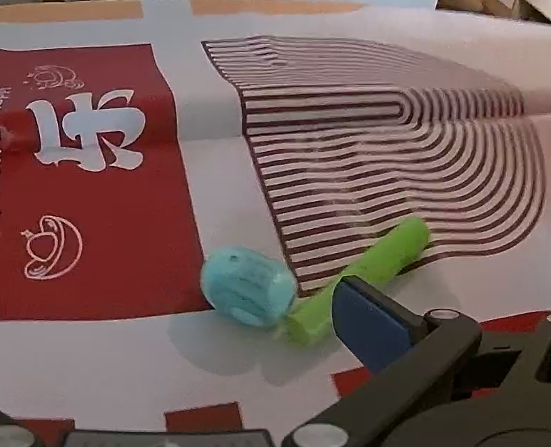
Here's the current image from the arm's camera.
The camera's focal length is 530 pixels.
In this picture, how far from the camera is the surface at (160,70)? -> About 32.6 cm.
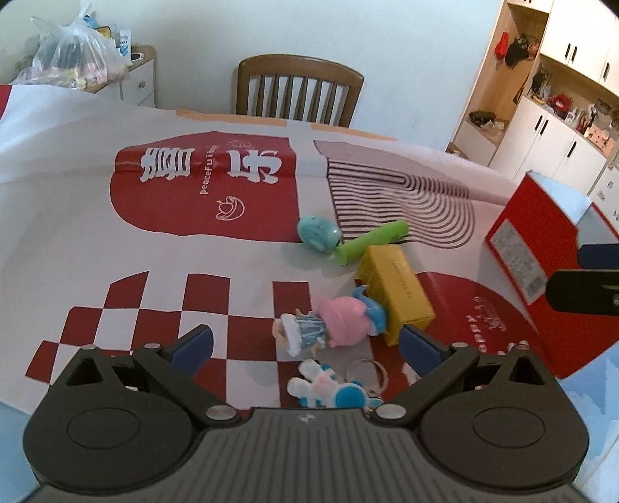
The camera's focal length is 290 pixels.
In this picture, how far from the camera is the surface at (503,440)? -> About 4.2 cm.
